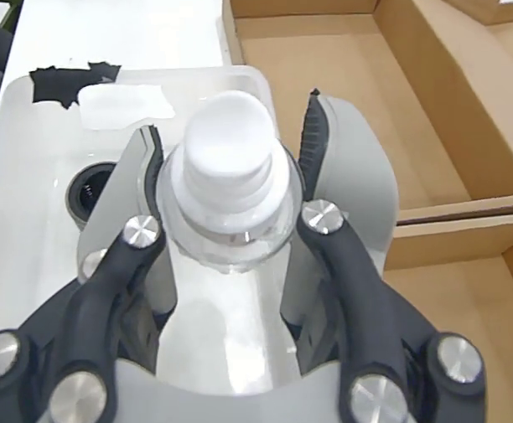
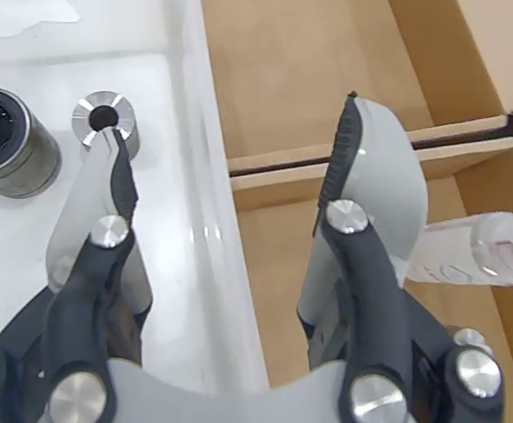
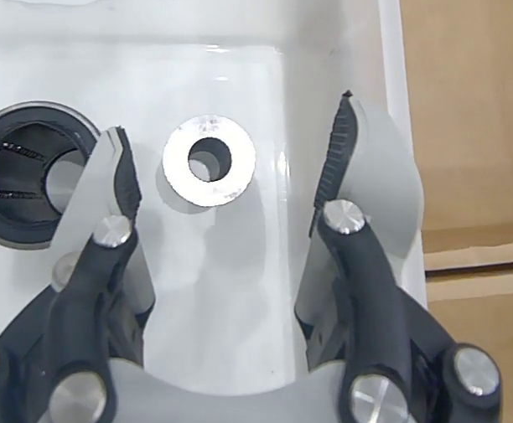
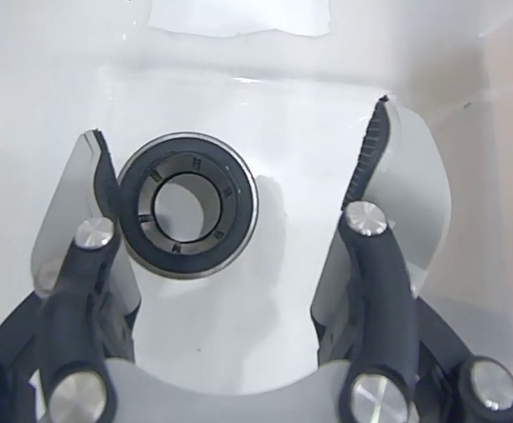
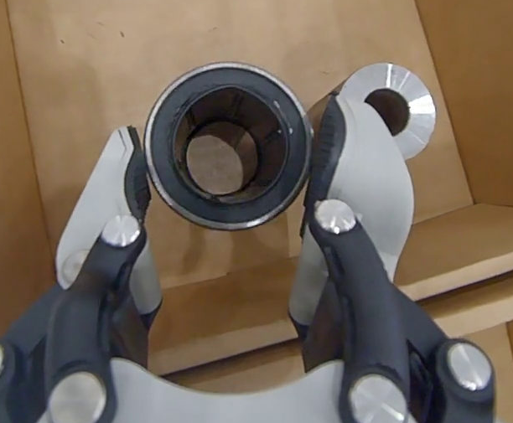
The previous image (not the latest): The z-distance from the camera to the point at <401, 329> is 75 millimeters.
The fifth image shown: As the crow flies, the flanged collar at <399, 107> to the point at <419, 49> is 71 millimeters.
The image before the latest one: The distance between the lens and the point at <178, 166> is 145 millimeters.
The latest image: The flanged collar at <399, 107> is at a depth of 148 millimeters.
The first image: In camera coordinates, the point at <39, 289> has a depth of 315 millimeters.
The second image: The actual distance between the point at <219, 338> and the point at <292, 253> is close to 75 millimeters.
